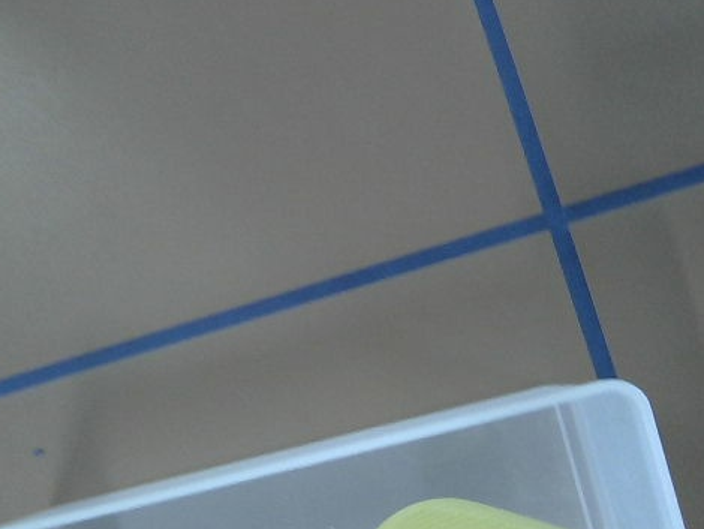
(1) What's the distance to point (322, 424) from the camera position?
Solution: 38.3 cm
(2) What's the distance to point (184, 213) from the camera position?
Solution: 40.1 cm
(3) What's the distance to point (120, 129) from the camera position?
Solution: 40.8 cm
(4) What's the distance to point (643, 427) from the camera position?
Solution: 27.5 cm
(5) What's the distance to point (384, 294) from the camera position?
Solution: 38.8 cm
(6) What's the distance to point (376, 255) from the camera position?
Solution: 39.0 cm
